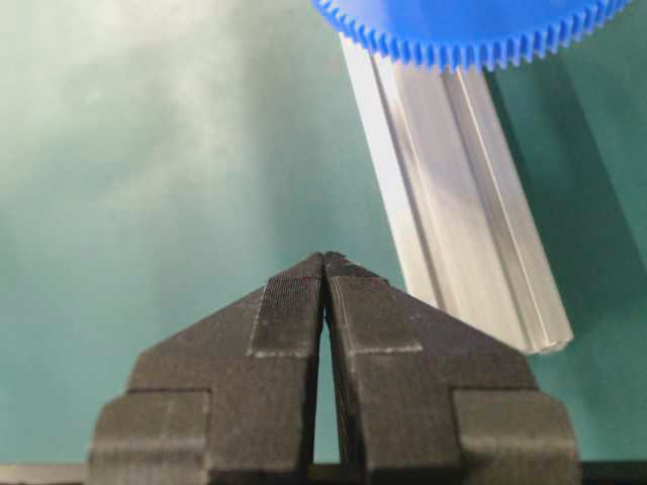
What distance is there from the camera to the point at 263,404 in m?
0.083

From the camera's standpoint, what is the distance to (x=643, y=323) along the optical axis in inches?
10.95

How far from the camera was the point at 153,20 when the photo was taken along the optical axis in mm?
386

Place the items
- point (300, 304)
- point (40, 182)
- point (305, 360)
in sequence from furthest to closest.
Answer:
point (40, 182), point (300, 304), point (305, 360)

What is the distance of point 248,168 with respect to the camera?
13.46 inches

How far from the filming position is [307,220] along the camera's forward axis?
326 millimetres

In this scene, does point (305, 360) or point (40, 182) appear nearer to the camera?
point (305, 360)

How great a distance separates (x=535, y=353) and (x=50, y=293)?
0.795 feet

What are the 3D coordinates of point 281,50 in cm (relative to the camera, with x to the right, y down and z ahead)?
(-2.1, -11.1, 36.0)

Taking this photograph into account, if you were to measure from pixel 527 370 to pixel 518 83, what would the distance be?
266 millimetres

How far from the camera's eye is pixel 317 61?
0.353m

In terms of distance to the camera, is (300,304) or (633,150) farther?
(633,150)

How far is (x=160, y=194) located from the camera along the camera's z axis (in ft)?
1.142

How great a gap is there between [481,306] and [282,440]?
0.679ft

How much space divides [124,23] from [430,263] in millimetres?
241

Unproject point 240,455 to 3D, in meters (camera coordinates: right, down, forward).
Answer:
(-0.009, 0.024, 0.078)

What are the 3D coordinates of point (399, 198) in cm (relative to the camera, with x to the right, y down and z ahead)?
(3.6, -2.4, 29.6)

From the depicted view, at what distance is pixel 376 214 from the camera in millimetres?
319

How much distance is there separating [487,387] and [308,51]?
302 millimetres

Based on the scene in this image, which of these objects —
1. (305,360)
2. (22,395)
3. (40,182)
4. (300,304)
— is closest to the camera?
(305,360)

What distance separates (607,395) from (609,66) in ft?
0.517

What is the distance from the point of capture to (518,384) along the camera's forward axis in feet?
0.274

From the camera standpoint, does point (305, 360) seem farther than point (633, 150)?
No
